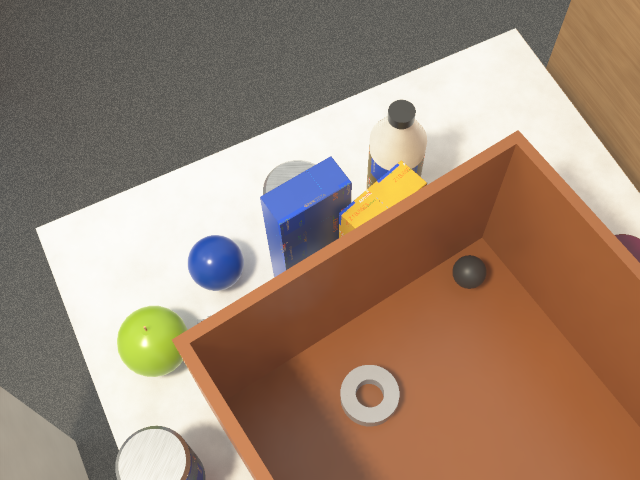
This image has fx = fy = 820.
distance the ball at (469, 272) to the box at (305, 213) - 10 in
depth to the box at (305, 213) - 32 in
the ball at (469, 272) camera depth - 38 in
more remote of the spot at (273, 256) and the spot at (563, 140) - The spot at (563, 140)
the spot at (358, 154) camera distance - 42 in
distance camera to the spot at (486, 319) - 38 in
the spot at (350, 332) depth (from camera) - 38 in
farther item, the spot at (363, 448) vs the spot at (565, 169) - The spot at (565, 169)
